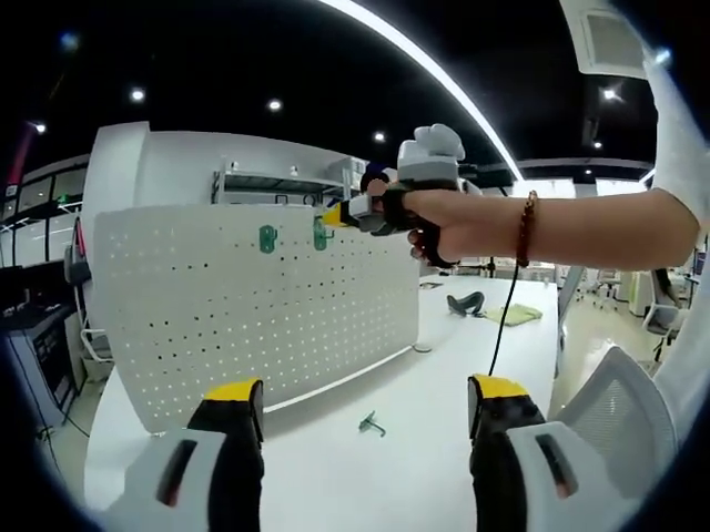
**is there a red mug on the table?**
no, there's no red mug

**How far does the loose green hook at (372, 422) sit from the yellow-green cloth at (513, 314) in meters?**
0.787 metres.

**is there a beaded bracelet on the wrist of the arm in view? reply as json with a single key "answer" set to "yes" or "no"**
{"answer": "yes"}

**Who's closer to the camera, the yellow-green cloth at (513, 314) or the white pegboard mounting plate at (255, 310)?**
The white pegboard mounting plate.

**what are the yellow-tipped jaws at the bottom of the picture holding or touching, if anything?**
nothing, they're open and empty

